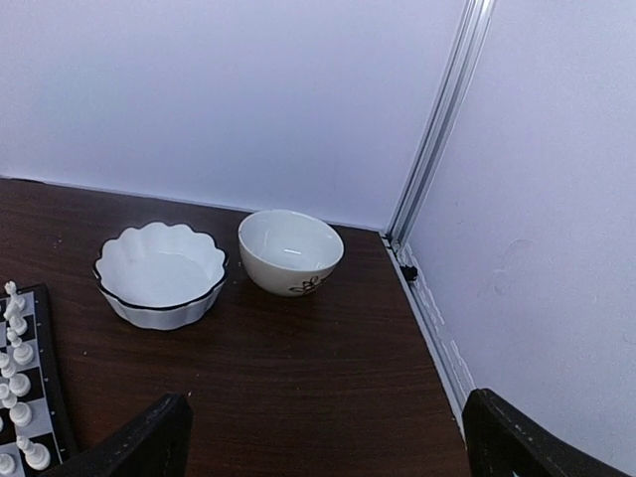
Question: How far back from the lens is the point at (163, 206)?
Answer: about 47.2 cm

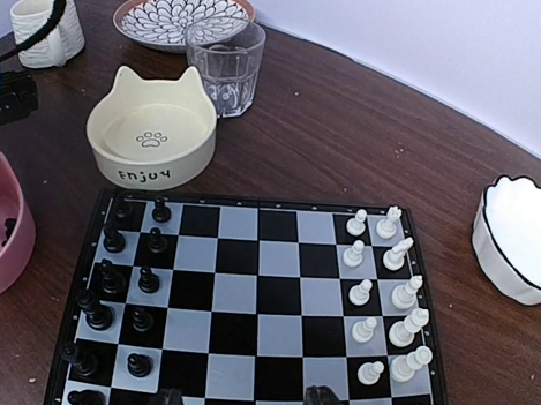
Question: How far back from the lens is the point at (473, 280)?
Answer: about 32.9 cm

